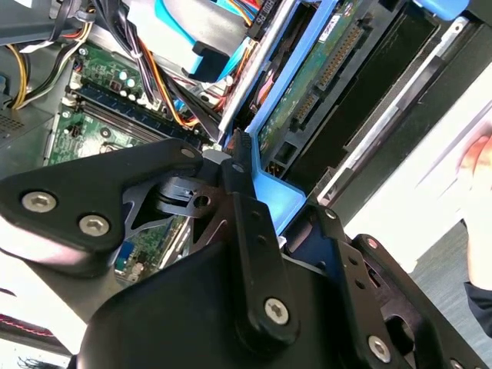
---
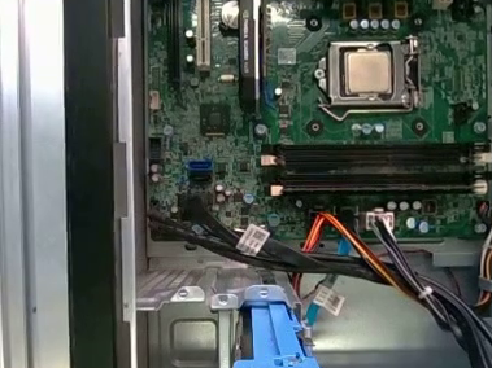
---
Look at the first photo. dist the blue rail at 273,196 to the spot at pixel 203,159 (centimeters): 3
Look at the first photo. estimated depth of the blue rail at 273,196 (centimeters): 13
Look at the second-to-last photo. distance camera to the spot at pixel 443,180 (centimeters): 39
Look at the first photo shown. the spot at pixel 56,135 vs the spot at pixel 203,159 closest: spot at pixel 203,159
